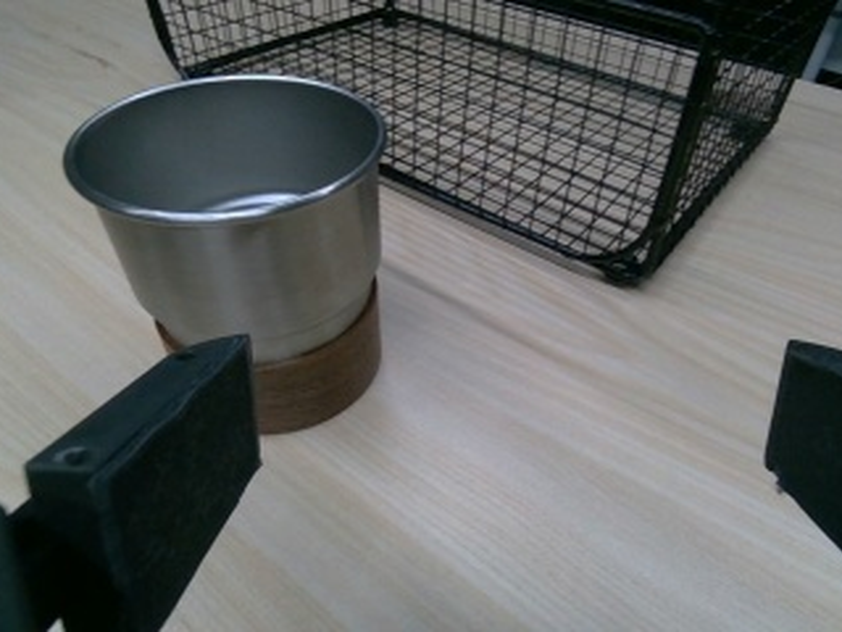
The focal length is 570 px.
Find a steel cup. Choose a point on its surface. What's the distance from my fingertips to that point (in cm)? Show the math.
Where the fingertips would meet: at (499, 349), depth ≈ 11.2 cm
Steel cup: at (232, 238), depth ≈ 12.6 cm
Ahead = object depth − fingertip depth = 12.6 − 11.2 = 1.4 cm
Right of the fingertips ≈ -5.8 cm
Down from the fingertips ≈ -2.4 cm
Total distance = √(ahead² + right² + down²) = √(1.4² + (-5.8)² + (-2.4)²) = 6.4 cm
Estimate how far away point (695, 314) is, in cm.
23.2
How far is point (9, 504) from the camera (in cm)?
15.8
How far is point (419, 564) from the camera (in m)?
0.15
